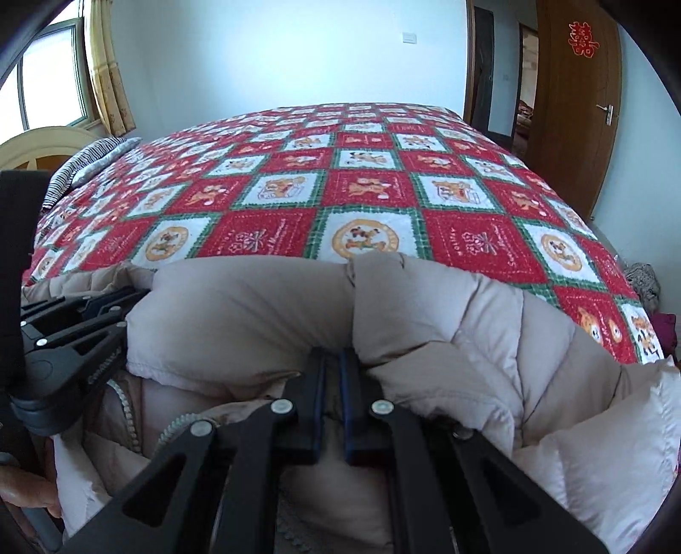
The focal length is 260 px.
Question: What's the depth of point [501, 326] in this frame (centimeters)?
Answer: About 9.7 centimeters.

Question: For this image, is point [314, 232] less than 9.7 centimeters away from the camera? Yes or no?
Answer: No

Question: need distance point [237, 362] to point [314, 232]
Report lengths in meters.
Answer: About 0.125 meters.

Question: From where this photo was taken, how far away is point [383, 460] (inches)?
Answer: Close to 2.5 inches.

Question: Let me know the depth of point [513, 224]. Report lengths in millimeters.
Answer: I'd say 195 millimeters.

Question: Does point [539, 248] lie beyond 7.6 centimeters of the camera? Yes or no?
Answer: Yes

